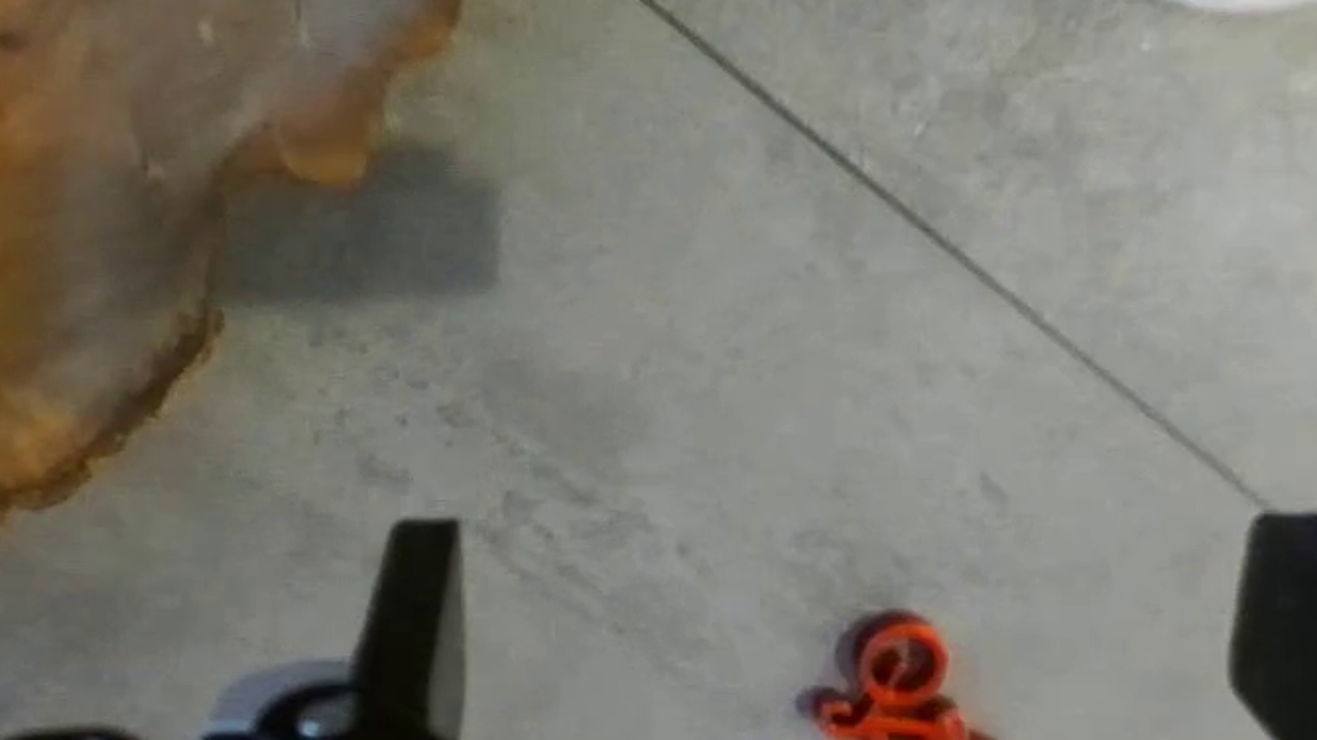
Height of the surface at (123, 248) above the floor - 3.9 centimetres
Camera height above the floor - 28.0 centimetres
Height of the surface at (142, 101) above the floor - 3.0 centimetres
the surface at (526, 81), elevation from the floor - 0.0 centimetres
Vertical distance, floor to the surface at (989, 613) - 0.0 centimetres
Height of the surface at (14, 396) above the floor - 4.6 centimetres
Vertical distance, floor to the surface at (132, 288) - 4.2 centimetres
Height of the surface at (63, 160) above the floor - 2.9 centimetres
